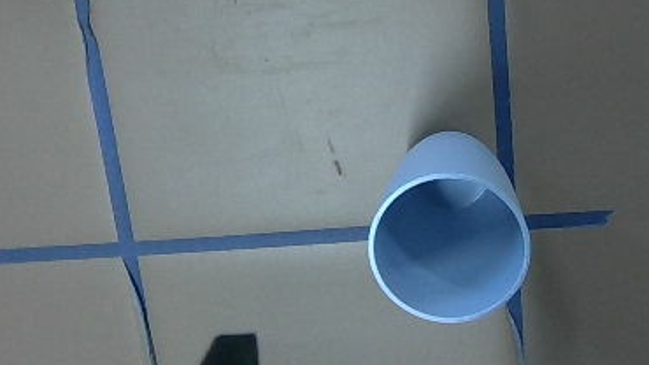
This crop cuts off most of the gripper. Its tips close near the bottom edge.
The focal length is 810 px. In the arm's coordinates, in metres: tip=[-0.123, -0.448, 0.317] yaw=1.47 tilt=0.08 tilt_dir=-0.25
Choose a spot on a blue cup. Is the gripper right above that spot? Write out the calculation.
Blue cup: pixel (451, 236)
Going straight down, the gripper lands at: (469, 53)
Offset right in the image ≈ -0.012 m
Offset up in the image ≈ -0.104 m
Image right, in the arm's axes = (cos(yaw), sin(yaw)) = (cos(1.47), sin(1.47)) = (0.101, 0.995)
Image up, in the arm's axes = (-sin(yaw), cos(yaw)) = (-0.995, 0.101)
Move = offset right × image right + offset up × image up = -0.012 × (0.101, 0.995) + (-0.104) × (-0.995, 0.101) = (0.102, -0.022) m
Target = tip + move = (-0.123, -0.448) + (0.102, -0.022) = (-0.021, -0.470) m
Length of the move = √(0.102² + (-0.022)²) = 0.104 m
Lined up (within 0.02 m)? 0.104 ≥ 0.02, so no
